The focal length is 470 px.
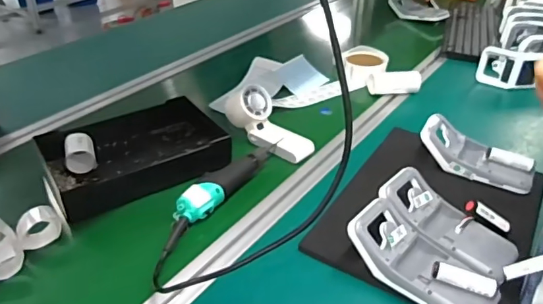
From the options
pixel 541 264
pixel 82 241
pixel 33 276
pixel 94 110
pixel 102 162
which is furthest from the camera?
pixel 94 110

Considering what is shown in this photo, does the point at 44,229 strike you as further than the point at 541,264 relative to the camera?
Yes

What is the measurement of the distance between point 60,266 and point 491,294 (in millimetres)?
499

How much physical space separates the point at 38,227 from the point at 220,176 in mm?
239

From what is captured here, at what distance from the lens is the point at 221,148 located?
0.742 m

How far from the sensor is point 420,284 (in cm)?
51.2

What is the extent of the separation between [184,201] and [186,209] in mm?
12

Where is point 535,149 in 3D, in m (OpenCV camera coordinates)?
(0.457, -0.005, 0.816)

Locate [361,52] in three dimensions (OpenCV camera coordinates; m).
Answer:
(0.193, -0.213, 1.015)

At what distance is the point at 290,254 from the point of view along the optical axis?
1.906ft

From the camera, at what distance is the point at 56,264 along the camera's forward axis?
58.1 centimetres

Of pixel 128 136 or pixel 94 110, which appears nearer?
pixel 128 136

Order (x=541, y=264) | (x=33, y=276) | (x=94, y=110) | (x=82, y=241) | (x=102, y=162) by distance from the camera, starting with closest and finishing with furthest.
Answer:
(x=541, y=264) → (x=33, y=276) → (x=82, y=241) → (x=102, y=162) → (x=94, y=110)

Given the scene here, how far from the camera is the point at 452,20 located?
1.270 meters

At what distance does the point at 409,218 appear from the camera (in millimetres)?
580

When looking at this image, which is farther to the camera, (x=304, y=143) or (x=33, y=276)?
(x=304, y=143)

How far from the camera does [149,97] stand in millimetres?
988

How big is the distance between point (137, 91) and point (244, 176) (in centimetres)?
40.4

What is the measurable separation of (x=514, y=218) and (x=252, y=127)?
42.2 centimetres

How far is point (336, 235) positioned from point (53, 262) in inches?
13.83

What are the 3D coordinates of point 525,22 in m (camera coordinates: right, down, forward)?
(0.608, -0.312, 1.128)

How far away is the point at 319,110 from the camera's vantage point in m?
0.889

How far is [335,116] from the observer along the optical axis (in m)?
0.876
